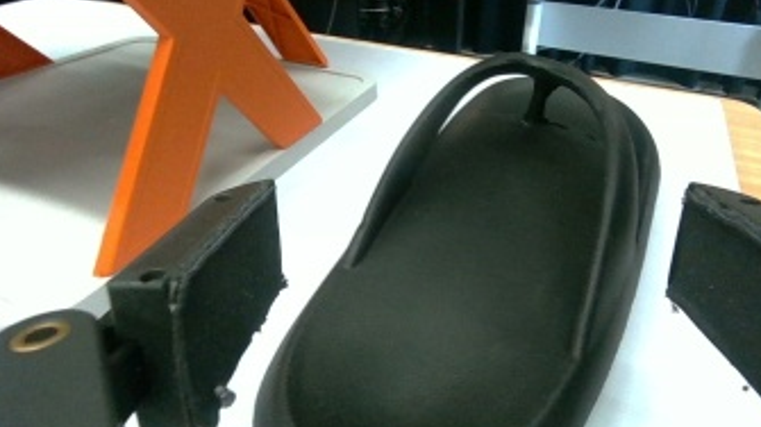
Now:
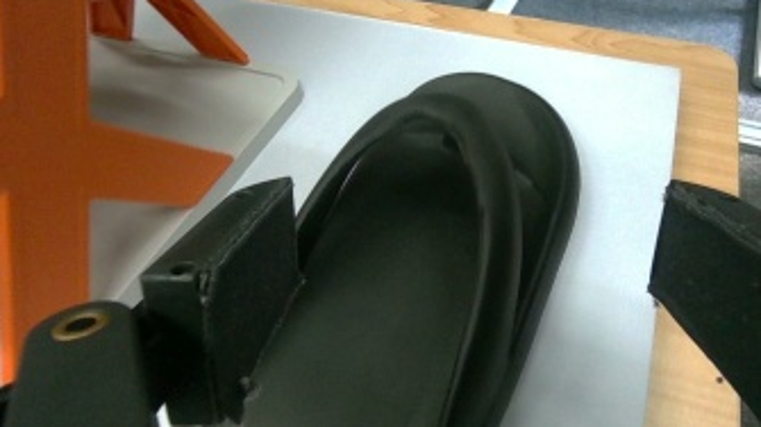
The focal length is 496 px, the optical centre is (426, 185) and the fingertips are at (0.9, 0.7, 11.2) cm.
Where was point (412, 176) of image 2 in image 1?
[498, 136]
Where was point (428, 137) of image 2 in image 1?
[507, 115]
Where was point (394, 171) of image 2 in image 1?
[478, 132]
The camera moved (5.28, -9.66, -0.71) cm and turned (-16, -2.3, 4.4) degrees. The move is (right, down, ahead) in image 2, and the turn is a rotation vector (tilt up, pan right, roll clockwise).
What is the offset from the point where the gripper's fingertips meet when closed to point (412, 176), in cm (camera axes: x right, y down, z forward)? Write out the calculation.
Same point in image 1: (498, 136)
Lens distortion: small
Corrected for the turn = (498, 136) rotated by (16, 2.3, -4.4) degrees = (515, -19)
Parallax in y = -19 - 176 = -195 px
Pixels from centre = -19 - 185 = -204 px
Depth = (focal length × move down - pixels from centre × move ahead) / parallax = (496 × (-9.66) - (-204) × (-0.71)) / (-195) = (-4791.36 - 144.84) / (-195) = -4936.2 / (-195) = 25.3 cm
Right of the camera = (x - centre x) × depth / focal length = (412 - 426) × 25.3 / 496 = -0.7 cm
Down from the camera = (y - centre y) × depth / focal length = (176 - 185) × 25.3 / 496 = -0.5 cm
From the fingertips = (right, down, depth) - fingertips = (-0.7, -0.5, 25.3) - (0.9, 0.7, 11.2) = (-1.6, -1.2, 14.1) cm
Is that point where the fingertips would close? no
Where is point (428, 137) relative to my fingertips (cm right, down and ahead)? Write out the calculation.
Same point in image 1: (507, 115)
Lens distortion: small
Corrected for the turn = (507, 115) rotated by (16, 2.3, -4.4) degrees = (524, -45)
Parallax in y = -45 - 137 = -182 px
Pixels from centre = -45 - 185 = -230 px
Depth = (focal length × move down - pixels from centre × move ahead) / parallax = (496 × (-9.66) - (-230) × (-0.71)) / (-182) = (-4791.36 - 163.3) / (-182) = -4954.66 / (-182) = 27.2 cm
Right of the camera = (x - centre x) × depth / focal length = (428 - 426) × 27.2 / 496 = 0.1 cm
Down from the camera = (y - centre y) × depth / focal length = (137 - 185) × 27.2 / 496 = -2.6 cm
From the fingertips = (right, down, depth) - fingertips = (0.1, -2.6, 27.2) - (0.9, 0.7, 11.2) = (-0.8, -3.3, 16.0) cm
Is that point where the fingertips would close? no
